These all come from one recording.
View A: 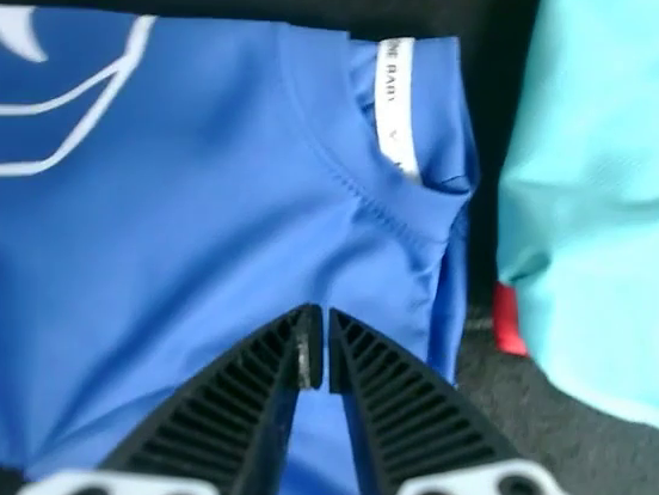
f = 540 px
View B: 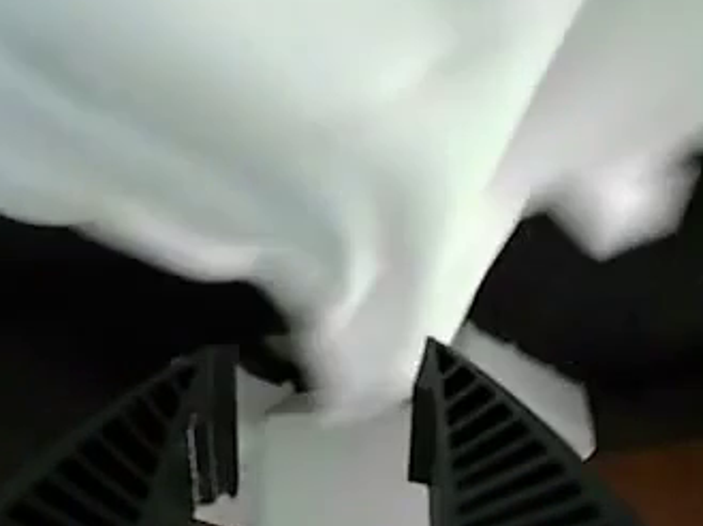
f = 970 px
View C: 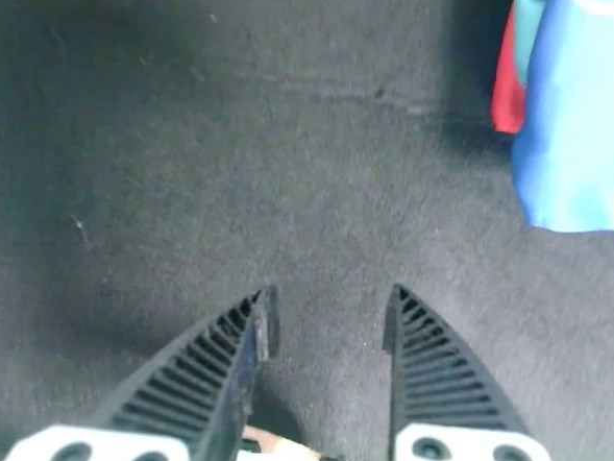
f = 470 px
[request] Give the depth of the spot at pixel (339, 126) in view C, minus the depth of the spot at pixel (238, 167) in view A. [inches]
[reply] 2.6
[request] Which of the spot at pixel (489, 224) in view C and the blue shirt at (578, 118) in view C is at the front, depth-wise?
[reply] blue shirt at (578, 118) in view C
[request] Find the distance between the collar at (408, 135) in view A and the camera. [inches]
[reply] 7.8
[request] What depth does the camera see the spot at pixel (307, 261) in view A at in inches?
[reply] 8.0
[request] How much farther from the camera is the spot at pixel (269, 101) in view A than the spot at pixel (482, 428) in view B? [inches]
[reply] 2.7
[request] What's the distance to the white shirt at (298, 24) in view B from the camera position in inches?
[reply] 6.0
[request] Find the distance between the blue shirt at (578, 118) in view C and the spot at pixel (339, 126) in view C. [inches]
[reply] 4.6
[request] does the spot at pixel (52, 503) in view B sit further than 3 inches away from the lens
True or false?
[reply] true
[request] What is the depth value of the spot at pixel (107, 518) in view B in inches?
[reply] 4.5
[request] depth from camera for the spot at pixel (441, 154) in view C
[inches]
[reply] 10.6
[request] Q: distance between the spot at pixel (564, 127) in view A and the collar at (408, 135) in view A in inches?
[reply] 2.1
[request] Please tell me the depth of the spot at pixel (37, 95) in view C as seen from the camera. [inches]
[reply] 10.4
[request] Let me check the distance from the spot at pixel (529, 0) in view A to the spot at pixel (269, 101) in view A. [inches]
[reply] 4.2
